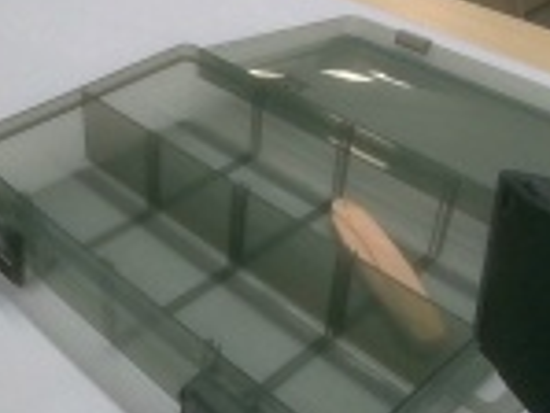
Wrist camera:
Operator: Roughly how far is the box at x=123, y=175 from the spot at pixel x=49, y=31 in the actual scene? Use a full sentence.
Robot: The distance from the box at x=123, y=175 to the spot at pixel x=49, y=31 is 17.2 cm.
Operator: Tell me by how much the spot at pixel x=49, y=31 is farther from the camera than the spot at pixel x=256, y=112. Use a full sentence.
Robot: Behind the spot at pixel x=256, y=112, at a greater camera distance, sits the spot at pixel x=49, y=31, by 9.9 cm.
Operator: How far is the box at x=123, y=175 from me, looking through this camera? Use a full sentence.
Robot: From the lens, the box at x=123, y=175 is about 35.1 cm away.
Operator: Give the depth of the spot at pixel x=267, y=296 relative to the camera. Use a full sentence.
Robot: By my estimate, the spot at pixel x=267, y=296 is 31.0 cm from the camera.
Operator: How far does the spot at pixel x=20, y=46 lie from the point of view of this shot? Use a full sentence.
Robot: Seen from the camera, the spot at pixel x=20, y=46 lies at a depth of 45.6 cm.
Operator: closest to cam between the spot at pixel x=455, y=230 and the spot at pixel x=470, y=164? Use a full sentence.
Robot: For the spot at pixel x=455, y=230 versus the spot at pixel x=470, y=164, closer to the camera is the spot at pixel x=455, y=230.
Operator: Measure how far the spot at pixel x=267, y=296 and the spot at pixel x=20, y=46 are from each other. Use a full sentence.
Robot: From the spot at pixel x=267, y=296 to the spot at pixel x=20, y=46 it is 24.5 cm.
Operator: What's the range from the camera to the spot at pixel x=227, y=208? Use a full sentence.
Robot: The spot at pixel x=227, y=208 is at a depth of 30.9 cm.
